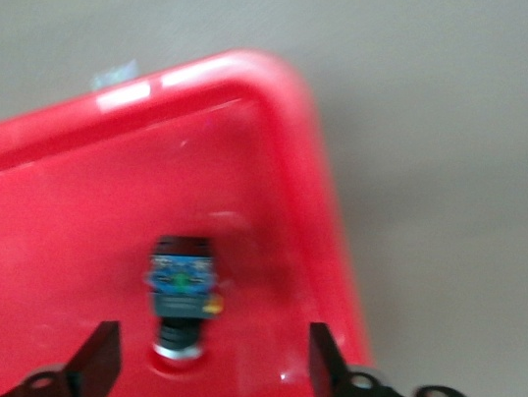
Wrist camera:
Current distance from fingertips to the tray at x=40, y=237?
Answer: 5 in
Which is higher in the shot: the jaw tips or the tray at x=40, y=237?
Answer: the tray at x=40, y=237
